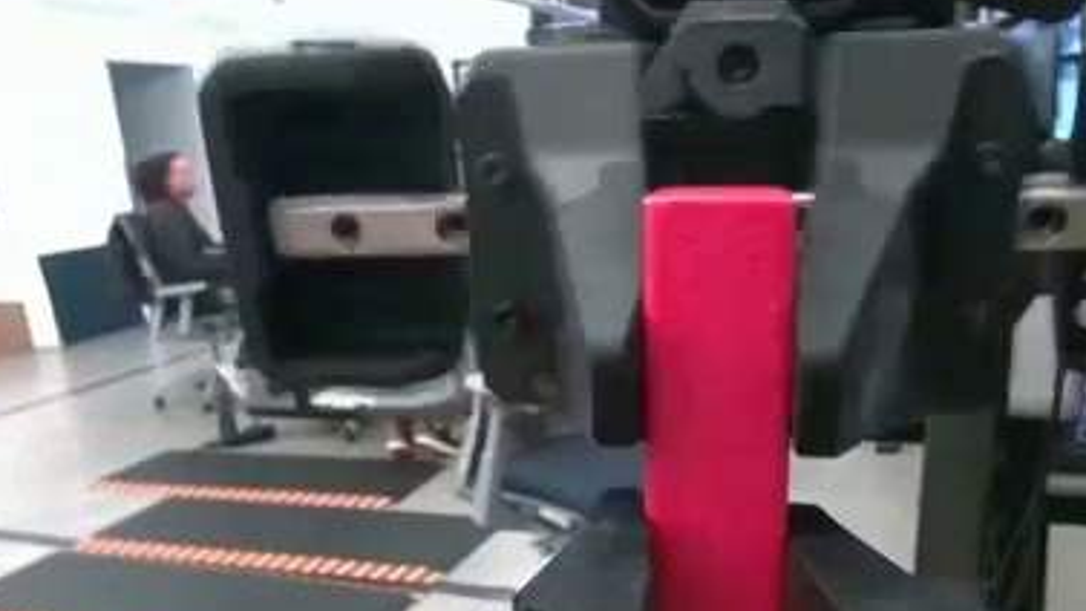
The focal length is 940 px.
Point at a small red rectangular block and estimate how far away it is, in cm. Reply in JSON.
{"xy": [718, 226], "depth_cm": 9.0}
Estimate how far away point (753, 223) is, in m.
0.09
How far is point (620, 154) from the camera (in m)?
0.14
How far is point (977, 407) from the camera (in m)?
0.15
